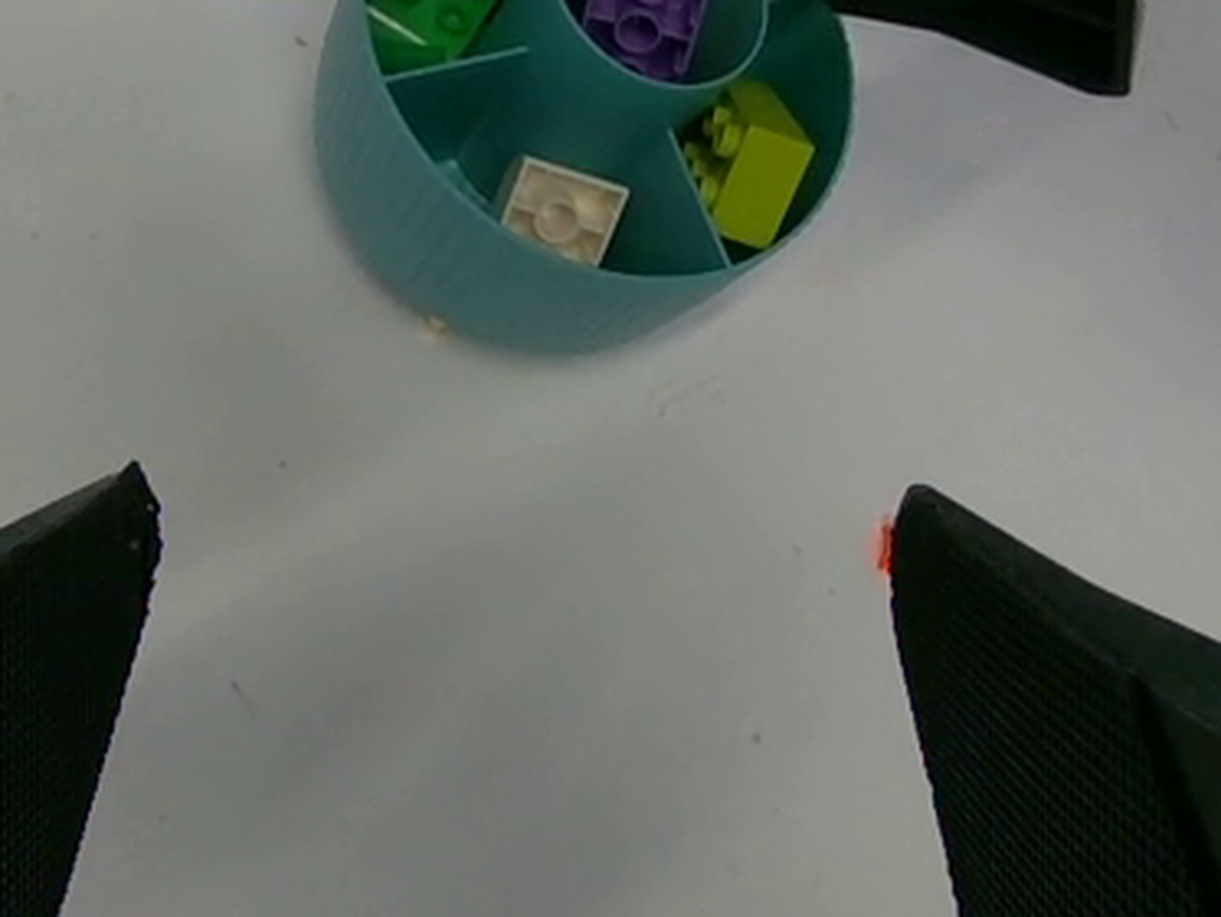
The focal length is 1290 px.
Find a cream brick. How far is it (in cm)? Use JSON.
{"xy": [567, 211], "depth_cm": 36.1}
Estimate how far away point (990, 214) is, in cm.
50.9
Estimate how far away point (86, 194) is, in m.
0.38
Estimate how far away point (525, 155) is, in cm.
35.5
